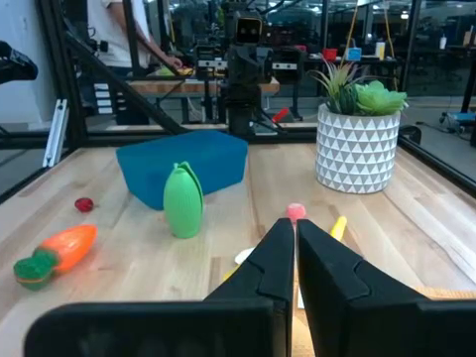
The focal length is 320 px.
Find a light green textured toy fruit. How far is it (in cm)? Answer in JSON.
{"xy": [183, 201], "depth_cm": 38.0}
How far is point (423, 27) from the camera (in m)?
4.498
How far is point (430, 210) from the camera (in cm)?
47.0
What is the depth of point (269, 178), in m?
0.569
